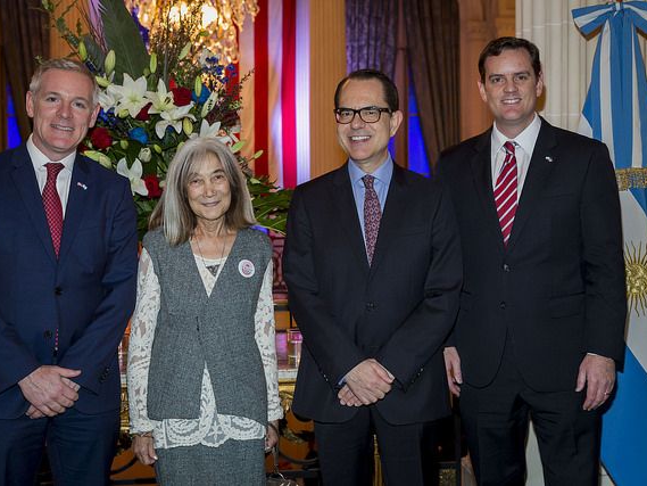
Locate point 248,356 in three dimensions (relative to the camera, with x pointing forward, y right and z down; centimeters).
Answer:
(273, -24, 37)

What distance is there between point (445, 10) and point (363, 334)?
8.30 m

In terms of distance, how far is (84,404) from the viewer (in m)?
2.72

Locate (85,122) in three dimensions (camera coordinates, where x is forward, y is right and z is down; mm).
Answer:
(2867, -812, -412)

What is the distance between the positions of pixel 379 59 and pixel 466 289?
7.56m

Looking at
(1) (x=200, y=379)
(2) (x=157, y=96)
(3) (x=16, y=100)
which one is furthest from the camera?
(3) (x=16, y=100)

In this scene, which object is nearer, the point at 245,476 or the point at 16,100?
the point at 245,476

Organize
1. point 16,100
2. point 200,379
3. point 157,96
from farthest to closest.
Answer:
point 16,100
point 157,96
point 200,379

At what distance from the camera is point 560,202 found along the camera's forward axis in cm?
285

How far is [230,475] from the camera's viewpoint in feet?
8.75

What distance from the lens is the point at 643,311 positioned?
3.43 metres

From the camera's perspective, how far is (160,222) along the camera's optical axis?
2.89 m

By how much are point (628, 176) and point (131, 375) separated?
2.12 meters

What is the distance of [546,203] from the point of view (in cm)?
286

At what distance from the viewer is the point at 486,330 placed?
9.51 feet

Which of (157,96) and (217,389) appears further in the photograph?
(157,96)

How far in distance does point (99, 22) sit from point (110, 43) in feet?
0.72

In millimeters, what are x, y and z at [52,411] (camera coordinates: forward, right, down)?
(2643, -852, 530)

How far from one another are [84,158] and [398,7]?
788cm

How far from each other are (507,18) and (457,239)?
7.46m

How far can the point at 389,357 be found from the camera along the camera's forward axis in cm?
267

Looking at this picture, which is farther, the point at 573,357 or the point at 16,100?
the point at 16,100

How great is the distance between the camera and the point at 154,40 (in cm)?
350
